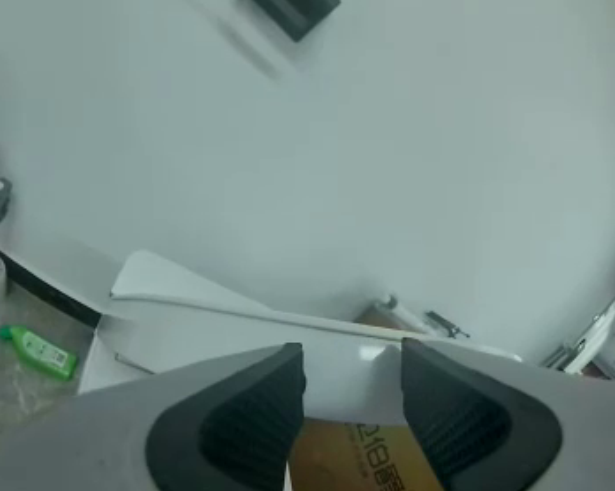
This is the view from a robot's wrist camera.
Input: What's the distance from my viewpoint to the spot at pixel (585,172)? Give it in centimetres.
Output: 80.2 cm
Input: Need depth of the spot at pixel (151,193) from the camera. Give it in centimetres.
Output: 57.6 cm
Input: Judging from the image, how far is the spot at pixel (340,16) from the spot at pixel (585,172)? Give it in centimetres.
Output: 128.4 cm
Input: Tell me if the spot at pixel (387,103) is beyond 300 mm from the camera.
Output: Yes
